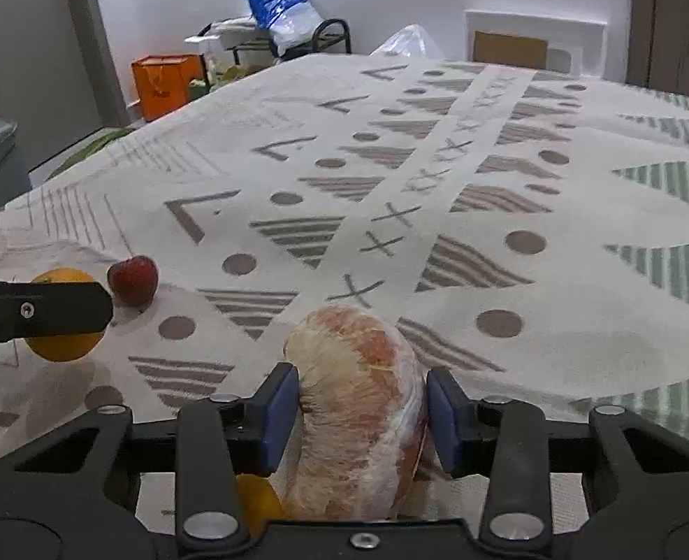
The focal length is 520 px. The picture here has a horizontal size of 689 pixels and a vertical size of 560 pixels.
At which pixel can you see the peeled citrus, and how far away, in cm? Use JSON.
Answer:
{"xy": [359, 419], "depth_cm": 12.4}

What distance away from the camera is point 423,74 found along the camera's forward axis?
435mm

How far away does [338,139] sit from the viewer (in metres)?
0.342

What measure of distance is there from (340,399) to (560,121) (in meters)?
0.283

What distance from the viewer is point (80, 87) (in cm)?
238.6

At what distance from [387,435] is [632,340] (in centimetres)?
11.4

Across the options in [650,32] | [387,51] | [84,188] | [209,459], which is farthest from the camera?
[387,51]

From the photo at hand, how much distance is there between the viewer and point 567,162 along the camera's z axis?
283 mm

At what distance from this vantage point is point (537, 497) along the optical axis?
63 mm

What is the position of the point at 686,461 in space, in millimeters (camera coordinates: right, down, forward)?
(54, 30, 66)

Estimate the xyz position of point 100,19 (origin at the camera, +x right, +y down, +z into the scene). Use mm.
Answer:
(-1270, -1315, 2229)

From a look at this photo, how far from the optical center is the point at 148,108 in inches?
96.97

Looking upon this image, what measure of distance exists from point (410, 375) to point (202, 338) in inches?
4.42

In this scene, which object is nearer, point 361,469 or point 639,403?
point 361,469

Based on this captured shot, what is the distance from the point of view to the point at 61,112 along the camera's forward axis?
91.93 inches

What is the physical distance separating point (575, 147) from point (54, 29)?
272.1 cm

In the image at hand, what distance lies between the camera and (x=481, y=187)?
10.41 inches

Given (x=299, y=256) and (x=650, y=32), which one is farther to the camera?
(x=650, y=32)
